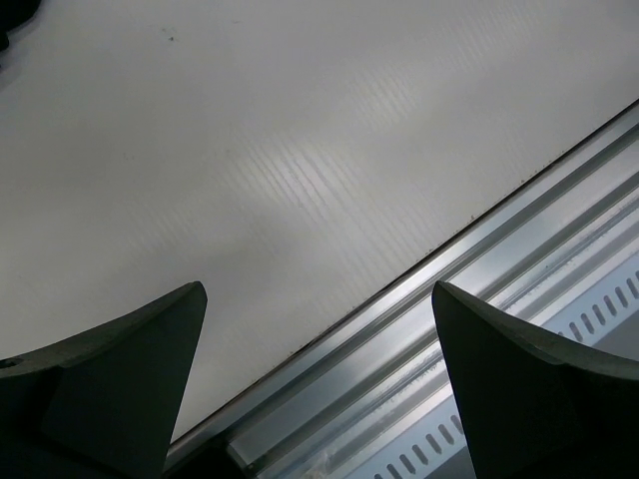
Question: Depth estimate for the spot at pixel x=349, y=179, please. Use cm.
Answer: around 25.3 centimeters

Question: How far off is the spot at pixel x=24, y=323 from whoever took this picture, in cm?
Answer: around 23.2 centimeters

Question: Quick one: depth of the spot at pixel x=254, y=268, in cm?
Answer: around 24.9 centimeters

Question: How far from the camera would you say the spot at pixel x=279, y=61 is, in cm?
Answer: around 24.0 centimeters

